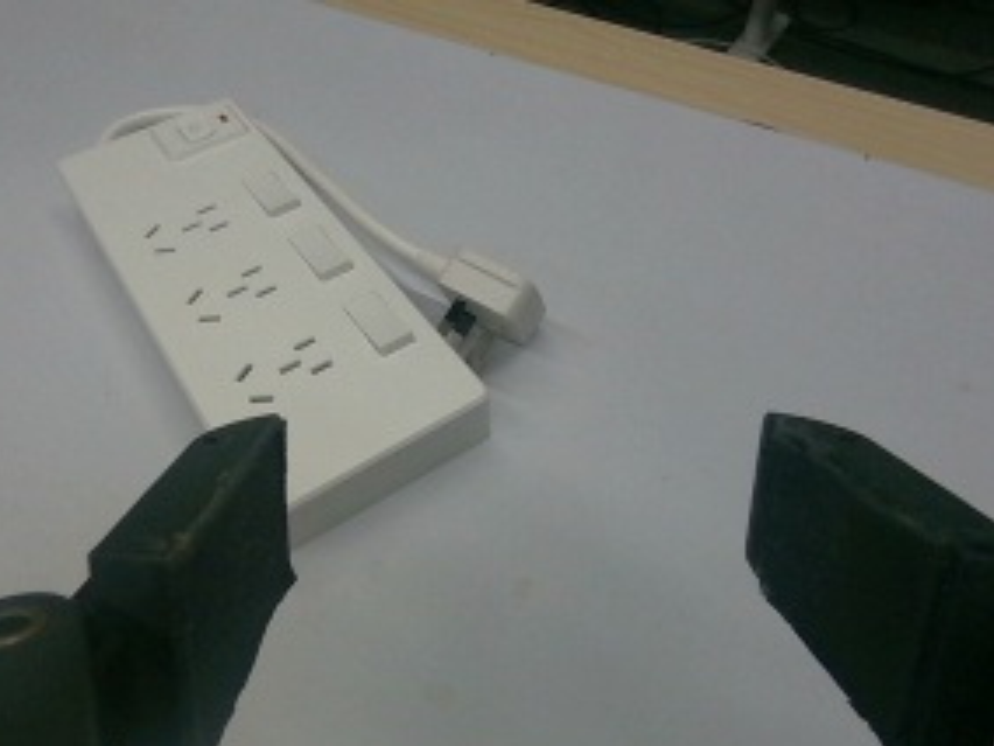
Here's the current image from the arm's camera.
<question>From this photo, how wide is the power strip at (295, 337)? Roughly is fine.</question>
<answer>9 cm</answer>
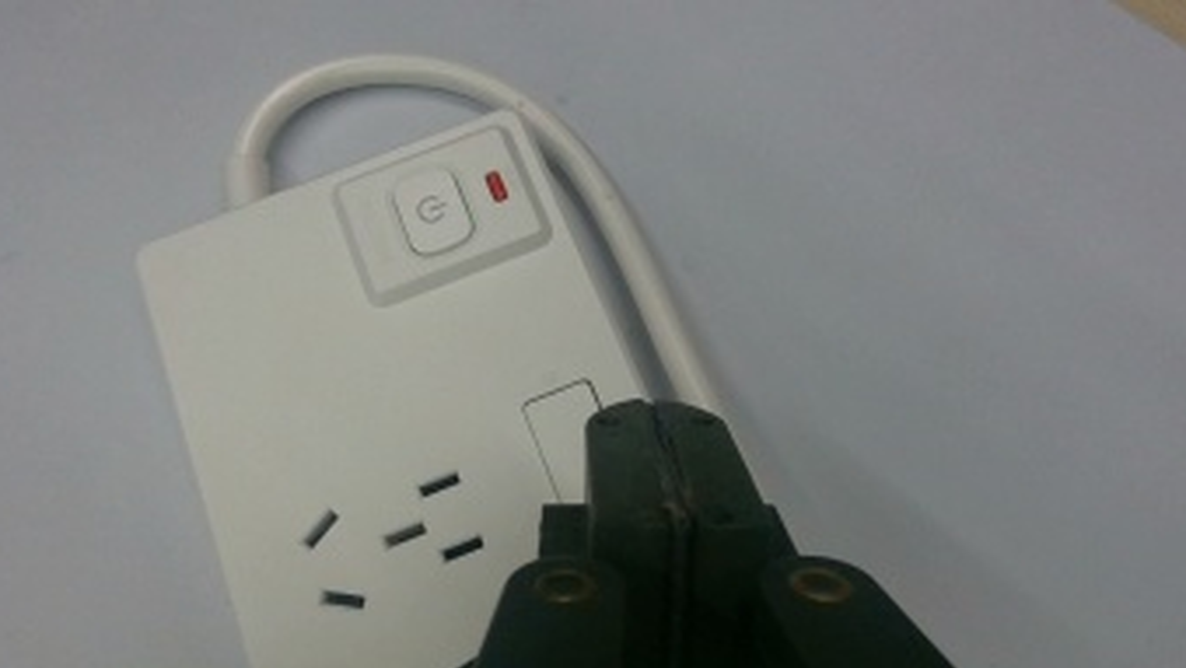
<question>From this photo, how wide is the power button at (439, 222)? Roughly is fine.</question>
<answer>1 cm</answer>
